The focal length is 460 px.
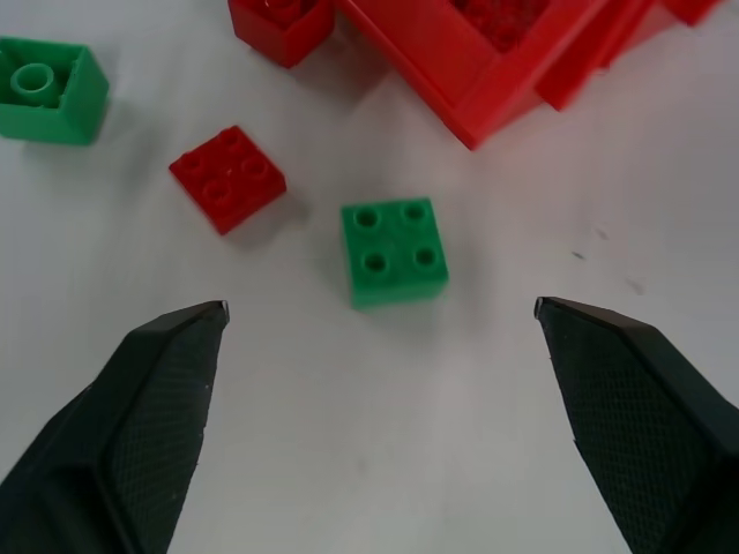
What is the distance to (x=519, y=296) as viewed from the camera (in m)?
0.173

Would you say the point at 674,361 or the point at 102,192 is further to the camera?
the point at 102,192

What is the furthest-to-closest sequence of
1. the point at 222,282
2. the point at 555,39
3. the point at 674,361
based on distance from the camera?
the point at 222,282
the point at 555,39
the point at 674,361

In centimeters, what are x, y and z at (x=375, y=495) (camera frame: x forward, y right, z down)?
(14.4, 0.4, 7.0)

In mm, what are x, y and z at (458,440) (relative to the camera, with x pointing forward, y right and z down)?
(152, 32, 55)

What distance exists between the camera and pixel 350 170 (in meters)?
0.191

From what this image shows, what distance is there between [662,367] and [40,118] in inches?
7.94

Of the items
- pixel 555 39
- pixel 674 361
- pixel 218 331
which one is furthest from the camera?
pixel 555 39

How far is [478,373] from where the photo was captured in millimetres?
161

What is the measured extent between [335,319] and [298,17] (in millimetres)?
125

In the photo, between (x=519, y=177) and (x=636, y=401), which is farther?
(x=519, y=177)

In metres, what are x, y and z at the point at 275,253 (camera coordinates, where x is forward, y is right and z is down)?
(0.174, -0.033, -0.008)

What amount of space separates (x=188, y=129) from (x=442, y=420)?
15.5 cm

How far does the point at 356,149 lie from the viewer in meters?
0.195

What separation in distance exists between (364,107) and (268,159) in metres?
0.058

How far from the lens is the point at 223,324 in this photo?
101 mm

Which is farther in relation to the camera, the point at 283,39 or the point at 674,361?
the point at 283,39

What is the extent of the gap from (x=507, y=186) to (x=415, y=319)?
7.2cm

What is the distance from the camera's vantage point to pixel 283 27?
7.33 inches

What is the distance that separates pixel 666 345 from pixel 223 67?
0.205 meters

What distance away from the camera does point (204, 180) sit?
0.167 meters

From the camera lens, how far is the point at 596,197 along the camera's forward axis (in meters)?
0.191

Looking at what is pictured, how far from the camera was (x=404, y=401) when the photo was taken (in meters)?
0.156
